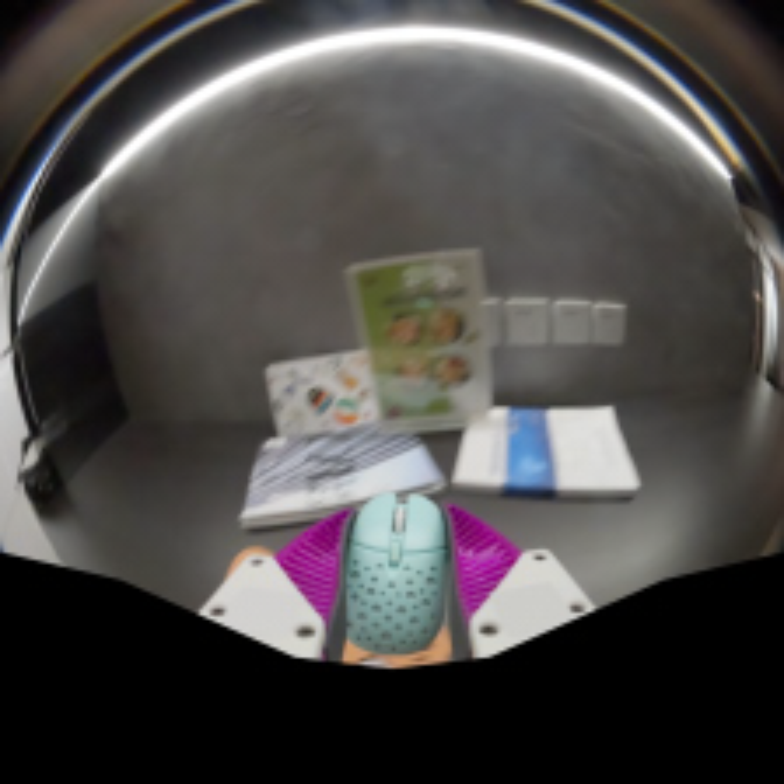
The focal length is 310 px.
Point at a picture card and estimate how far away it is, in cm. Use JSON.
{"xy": [421, 341], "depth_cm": 50.8}
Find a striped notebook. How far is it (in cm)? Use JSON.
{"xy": [341, 481], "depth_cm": 45.7}
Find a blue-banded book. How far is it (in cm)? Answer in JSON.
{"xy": [544, 449], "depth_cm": 45.0}
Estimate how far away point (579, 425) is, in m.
0.49
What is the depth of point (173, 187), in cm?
46.6
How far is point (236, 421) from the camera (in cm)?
70.0
